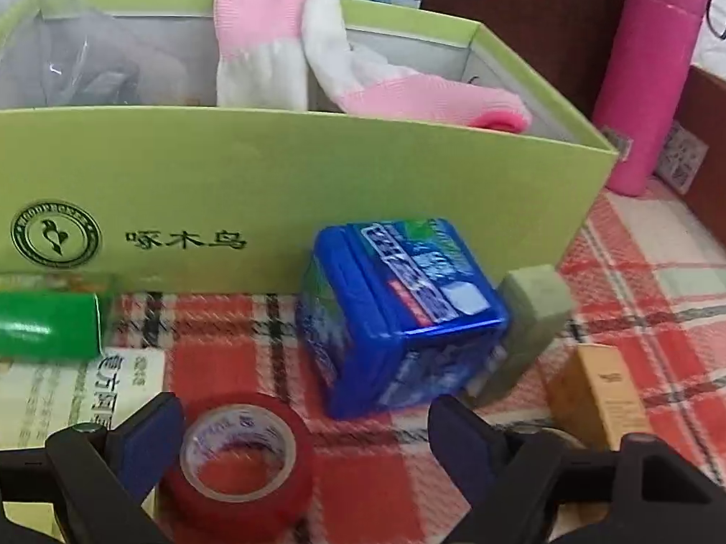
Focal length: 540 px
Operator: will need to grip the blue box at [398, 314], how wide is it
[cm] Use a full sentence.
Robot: A gripper closing on the blue box at [398, 314] needs an opening of about 7.4 centimetres.
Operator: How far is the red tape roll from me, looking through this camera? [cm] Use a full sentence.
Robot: The camera is separated from the red tape roll by 16.9 centimetres.
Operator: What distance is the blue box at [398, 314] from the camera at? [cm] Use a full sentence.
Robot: The blue box at [398, 314] has a depth from the camera of 16.3 centimetres.
